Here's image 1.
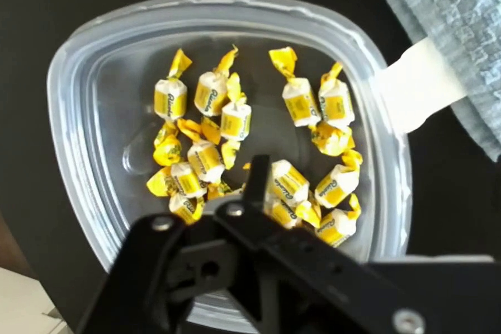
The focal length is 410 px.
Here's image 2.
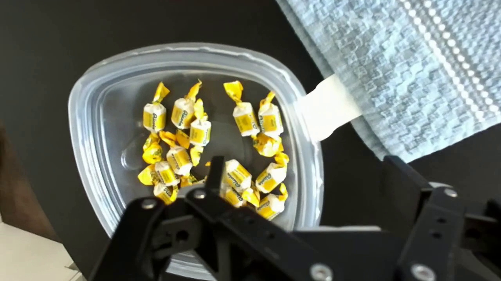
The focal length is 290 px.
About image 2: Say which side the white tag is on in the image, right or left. right
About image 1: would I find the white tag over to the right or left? right
